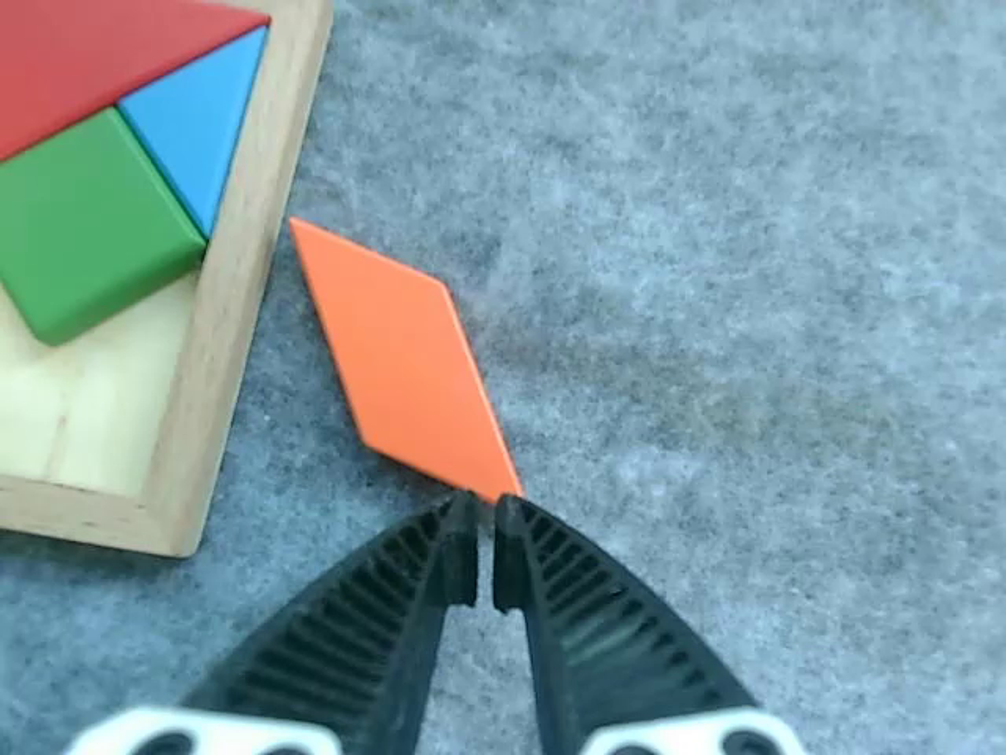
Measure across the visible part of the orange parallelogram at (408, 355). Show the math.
True size ≈ 2.5 cm
Edges: (339, 380), (465, 335)
Size in the image = √((465 - 339)² + (380 - 335)²) = 134 px
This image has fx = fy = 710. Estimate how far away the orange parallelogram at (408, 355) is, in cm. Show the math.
Distance from the camera = focal length · true size / size in the image = 710 · 2.5 / 134 = 13.2 cm
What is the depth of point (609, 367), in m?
0.15
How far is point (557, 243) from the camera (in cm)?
15.3
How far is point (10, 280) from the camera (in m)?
0.13
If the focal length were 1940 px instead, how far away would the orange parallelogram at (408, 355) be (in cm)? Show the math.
Distance from the camera = focal length · true size / size in the image = 1940 · 2.5 / 134 = 36.2 cm
